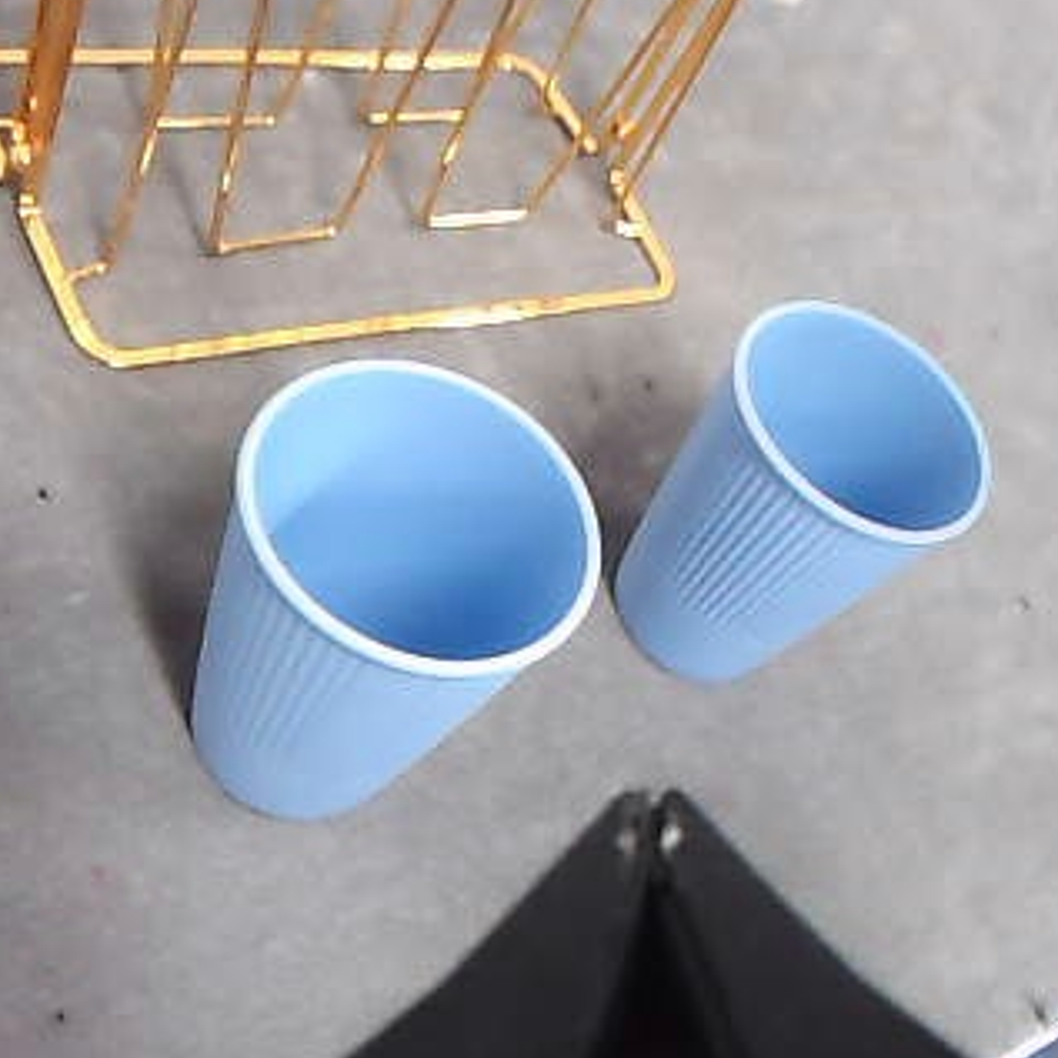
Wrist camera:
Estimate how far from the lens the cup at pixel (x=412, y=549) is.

The camera depth at the cup at pixel (x=412, y=549) is 15.6 in.

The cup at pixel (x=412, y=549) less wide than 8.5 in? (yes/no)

yes

